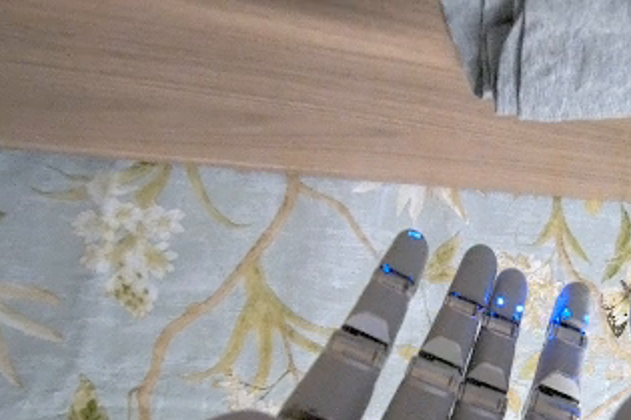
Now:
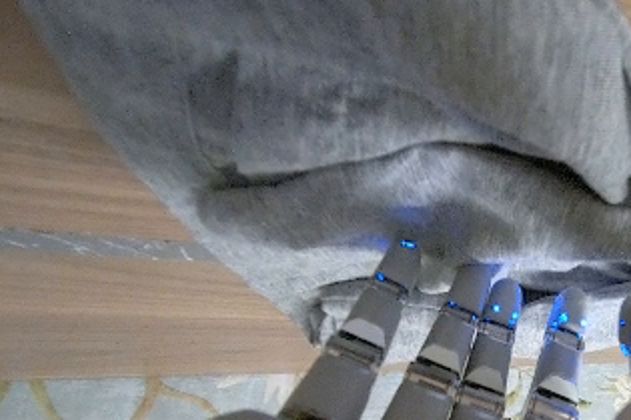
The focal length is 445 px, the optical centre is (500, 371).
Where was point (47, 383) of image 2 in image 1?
[201, 171]
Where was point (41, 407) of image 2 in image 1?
[197, 195]
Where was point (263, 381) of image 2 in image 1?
[395, 191]
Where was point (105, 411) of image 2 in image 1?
[252, 205]
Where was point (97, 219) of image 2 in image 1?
out of view
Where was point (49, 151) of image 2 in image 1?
out of view
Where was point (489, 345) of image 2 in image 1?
moved
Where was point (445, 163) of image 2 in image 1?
out of view
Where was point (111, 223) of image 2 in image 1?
out of view
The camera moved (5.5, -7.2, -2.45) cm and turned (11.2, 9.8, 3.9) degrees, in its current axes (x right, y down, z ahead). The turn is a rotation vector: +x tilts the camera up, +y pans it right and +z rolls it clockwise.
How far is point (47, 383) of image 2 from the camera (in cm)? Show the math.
Match in image 1: (201, 171)
Lens distortion: small, but non-square pixels can throw off triangulation
Depth by eye: about 36.0 cm
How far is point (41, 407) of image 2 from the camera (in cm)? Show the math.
Match in image 1: (197, 195)
Lens distortion: small, but non-square pixels can throw off triangulation
Depth by eye: about 35.6 cm
